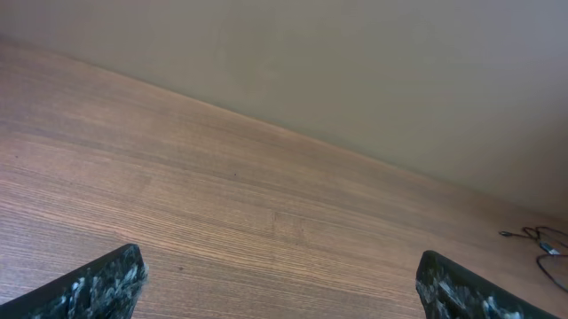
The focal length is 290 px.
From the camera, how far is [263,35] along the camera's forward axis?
546 mm

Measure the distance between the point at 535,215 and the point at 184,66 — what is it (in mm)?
967

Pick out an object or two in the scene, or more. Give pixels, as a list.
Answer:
- cable (546, 247)

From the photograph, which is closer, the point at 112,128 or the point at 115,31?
the point at 112,128

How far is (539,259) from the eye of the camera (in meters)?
0.565

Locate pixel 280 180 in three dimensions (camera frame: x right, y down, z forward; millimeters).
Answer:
(-7, 32, 458)

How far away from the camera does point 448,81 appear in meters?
0.606

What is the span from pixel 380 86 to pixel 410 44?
0.096 meters

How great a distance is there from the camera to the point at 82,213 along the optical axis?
0.924 ft

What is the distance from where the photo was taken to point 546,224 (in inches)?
29.31

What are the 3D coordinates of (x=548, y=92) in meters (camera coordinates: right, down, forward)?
(0.581, -0.150, 0.628)

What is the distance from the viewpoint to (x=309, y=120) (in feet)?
2.108

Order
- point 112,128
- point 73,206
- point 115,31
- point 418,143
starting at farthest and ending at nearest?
point 418,143 > point 115,31 > point 112,128 > point 73,206

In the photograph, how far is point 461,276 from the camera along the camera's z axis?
7.4 cm

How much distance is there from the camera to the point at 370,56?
22.59 inches

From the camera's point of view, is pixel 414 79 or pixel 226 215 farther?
pixel 414 79

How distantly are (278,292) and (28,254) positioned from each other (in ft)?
0.712

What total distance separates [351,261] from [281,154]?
236 millimetres
